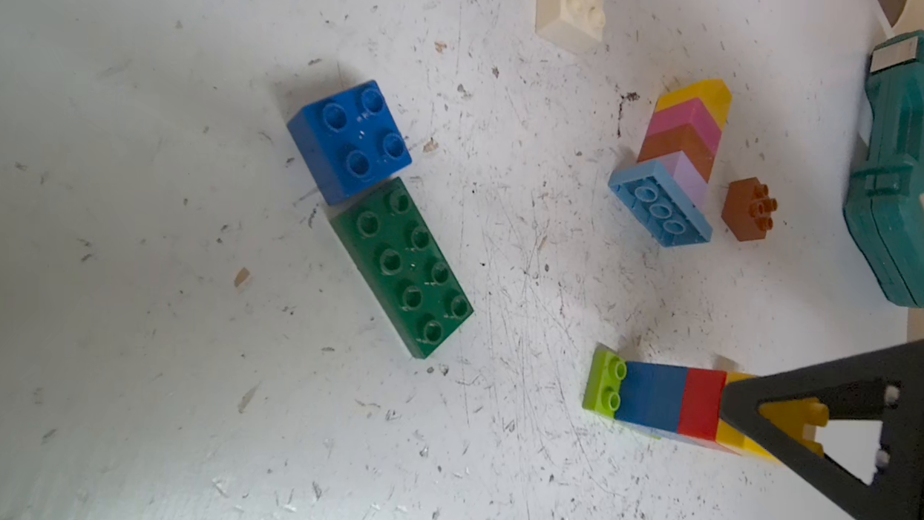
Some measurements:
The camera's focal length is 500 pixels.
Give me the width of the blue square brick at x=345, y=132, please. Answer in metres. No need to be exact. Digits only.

0.04

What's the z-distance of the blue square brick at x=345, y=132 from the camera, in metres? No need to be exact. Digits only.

0.18

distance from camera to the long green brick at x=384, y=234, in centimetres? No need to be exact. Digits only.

19

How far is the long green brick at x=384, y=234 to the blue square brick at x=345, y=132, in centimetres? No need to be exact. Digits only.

4

